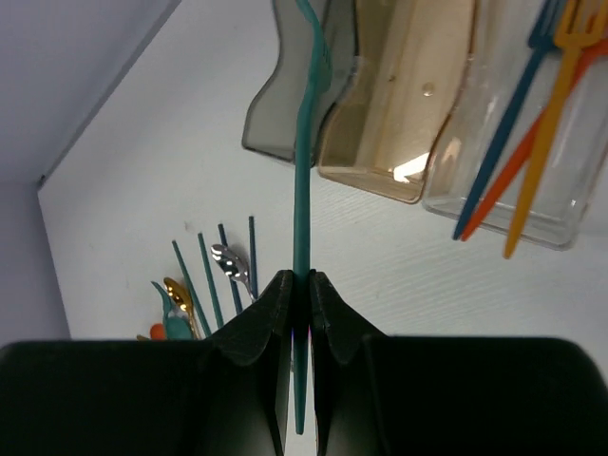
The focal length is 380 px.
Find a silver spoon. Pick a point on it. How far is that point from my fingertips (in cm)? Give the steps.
Where the fingertips would meet: pixel (300, 279), depth ≈ 14.9 cm
Silver spoon: pixel (231, 263), depth ≈ 41.2 cm
Forward = object depth - fingertip depth = 41.2 - 14.9 = 26.3 cm
Right of the fingertips ≈ -7.6 cm
Down from the fingertips ≈ 2.0 cm
Distance = sqrt(forward^2 + right^2 + down^2) = sqrt(26.3^2 + (-7.6)^2 + 2.0^2) = 27.4 cm
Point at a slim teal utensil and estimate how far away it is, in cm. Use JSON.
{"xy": [300, 336], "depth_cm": 12.3}
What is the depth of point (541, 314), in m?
0.25
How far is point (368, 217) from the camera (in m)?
0.32
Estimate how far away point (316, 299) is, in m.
0.11
